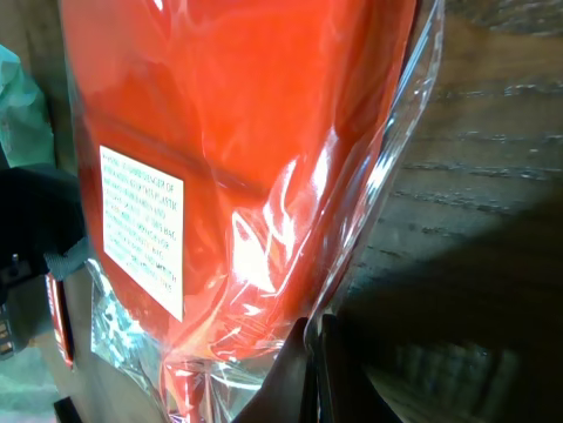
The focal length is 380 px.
Operator: depth of point (258, 37)
Measure in centimeters. Digits only.
Robot: 8.7
Operator: Check whether the distance from the camera to point (408, 189) is below 10 centimetres.
Robot: yes
Operator: Between point (199, 65) and point (378, 252), which is at greater depth?
Robot: point (199, 65)
Operator: Which one is less deep in the scene, point (336, 261) or point (428, 213)?
Robot: point (428, 213)
Operator: how far away is point (490, 132) from the camera in this shot
Measure in centimeters. Digits only.
Robot: 5.8
Operator: Judging from the image, how far is point (378, 252) from point (336, 261) (centimeters)? Digits only.
Robot: 1.2
